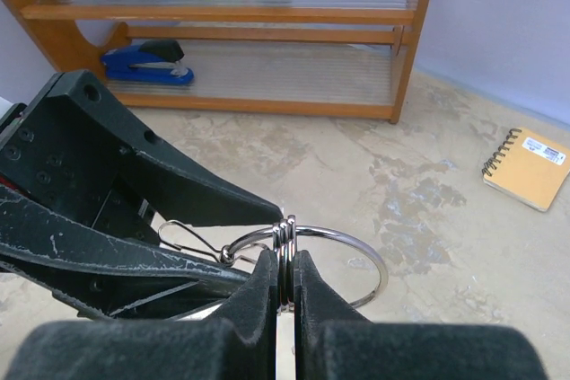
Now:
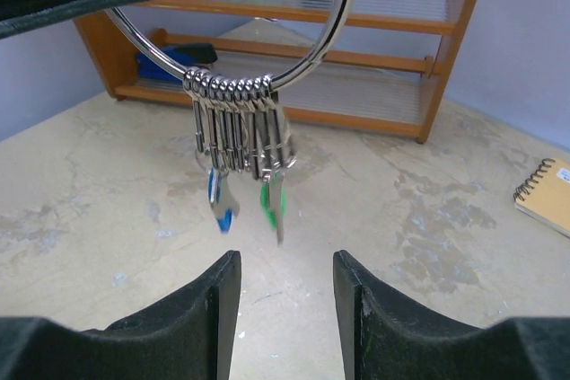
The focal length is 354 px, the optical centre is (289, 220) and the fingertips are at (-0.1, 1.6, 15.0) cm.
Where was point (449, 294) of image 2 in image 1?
[423, 275]
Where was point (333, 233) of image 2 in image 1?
[315, 226]
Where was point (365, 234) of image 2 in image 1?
[345, 225]
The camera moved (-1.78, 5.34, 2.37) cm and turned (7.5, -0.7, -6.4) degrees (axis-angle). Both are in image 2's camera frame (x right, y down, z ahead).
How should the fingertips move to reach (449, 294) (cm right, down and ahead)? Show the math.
In image 1: (423, 275)
Lens distortion: small
Corrected for the turn = (423, 275) rotated by (-7.5, 0.7, 6.4) degrees = (423, 340)
Parallax in y = 340 - 294 = 46 px
Pixels from centre = 340 - 220 = 120 px
Depth = (focal length · move down - pixels from centre · move ahead) / parallax = (354 · 5.34 - 120 · 2.37) / 46 = (1890.36 - 284.4) / 46 = 1605.96 / 46 = 34.9 cm
Right of the camera = (x - centre x) · depth / focal length = (449 - 289) · 34.9 / 354 = 15.8 cm
Down from the camera = (y - centre y) · depth / focal length = (294 - 220) · 34.9 / 354 = 7.3 cm
From the fingertips = (right, down, depth) - fingertips = (15.8, 7.3, 34.9) - (-0.1, 1.6, 15.0) = (15.9, 5.7, 19.9) cm
Would closing now pinch that exact spot? no
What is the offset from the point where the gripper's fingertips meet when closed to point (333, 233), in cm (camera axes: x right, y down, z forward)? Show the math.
In image 1: (315, 226)
Lens distortion: small
Corrected for the turn = (315, 226) rotated by (-7.5, 0.7, 6.4) degrees = (316, 276)
Parallax in y = 276 - 233 = 43 px
Pixels from centre = 276 - 220 = 56 px
Depth = (focal length · move down - pixels from centre · move ahead) / parallax = (354 · 5.34 - 56 · 2.37) / 43 = (1890.36 - 132.72) / 43 = 1757.64 / 43 = 40.9 cm
Right of the camera = (x - centre x) · depth / focal length = (333 - 289) · 40.9 / 354 = 5.1 cm
Down from the camera = (y - centre y) · depth / focal length = (233 - 220) · 40.9 / 354 = 1.5 cm
From the fingertips = (right, down, depth) - fingertips = (5.1, 1.5, 40.9) - (-0.1, 1.6, 15.0) = (5.2, -0.1, 25.9) cm
Would closing now pinch that exact spot? no
